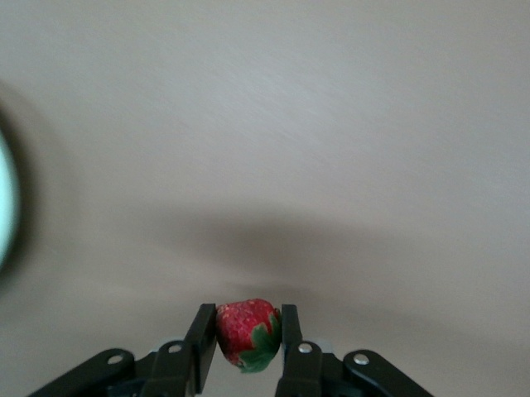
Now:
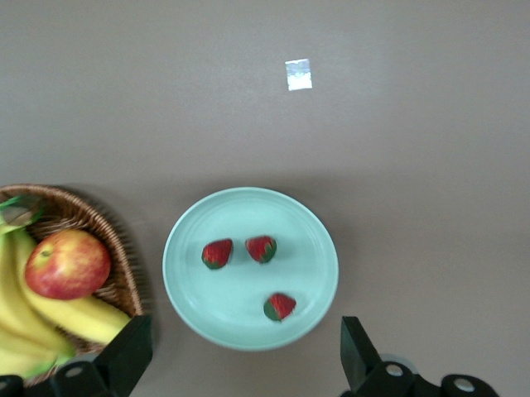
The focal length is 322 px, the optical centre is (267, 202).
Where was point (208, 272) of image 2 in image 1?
out of view
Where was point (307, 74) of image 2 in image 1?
out of view
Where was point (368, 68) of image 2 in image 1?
out of view
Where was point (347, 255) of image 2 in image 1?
[62, 215]
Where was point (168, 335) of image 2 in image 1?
out of view
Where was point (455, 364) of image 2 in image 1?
out of view
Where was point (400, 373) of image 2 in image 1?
on the gripper
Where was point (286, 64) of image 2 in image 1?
out of view
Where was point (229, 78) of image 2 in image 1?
out of view
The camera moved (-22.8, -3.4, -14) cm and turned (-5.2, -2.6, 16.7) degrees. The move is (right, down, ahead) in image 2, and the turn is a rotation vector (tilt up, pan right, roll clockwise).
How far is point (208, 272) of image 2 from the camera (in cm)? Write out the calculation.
Match in image 1: out of view, so can't triangulate
Estimated depth ~ 38.4 cm
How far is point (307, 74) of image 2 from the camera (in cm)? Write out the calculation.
Match in image 1: out of view, so can't triangulate
Estimated depth ~ 33.8 cm
